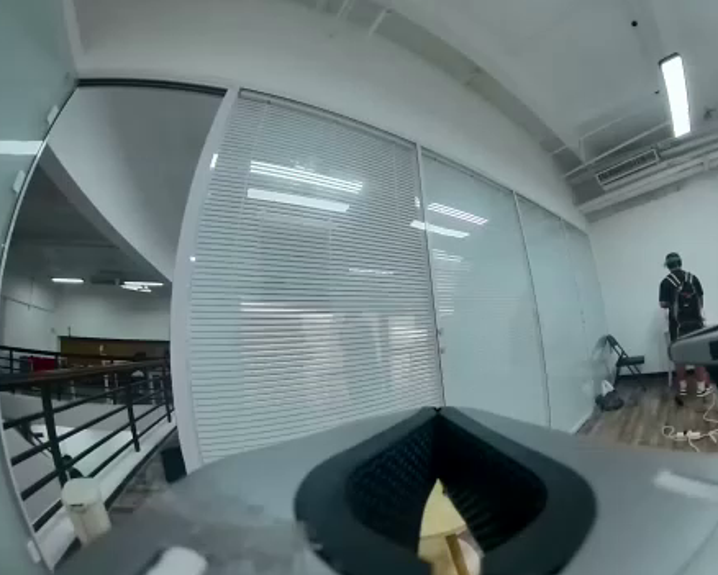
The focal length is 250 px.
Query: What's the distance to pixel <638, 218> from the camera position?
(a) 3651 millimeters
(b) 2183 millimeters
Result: b
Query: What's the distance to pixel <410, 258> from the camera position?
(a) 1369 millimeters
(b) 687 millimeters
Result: a
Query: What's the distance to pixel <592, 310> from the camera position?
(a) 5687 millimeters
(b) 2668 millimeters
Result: b
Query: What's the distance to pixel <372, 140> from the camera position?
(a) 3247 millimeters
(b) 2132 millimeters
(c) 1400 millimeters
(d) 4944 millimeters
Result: c
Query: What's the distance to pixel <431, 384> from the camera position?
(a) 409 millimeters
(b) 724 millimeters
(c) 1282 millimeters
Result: c
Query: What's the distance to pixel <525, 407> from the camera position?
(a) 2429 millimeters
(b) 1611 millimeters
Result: b
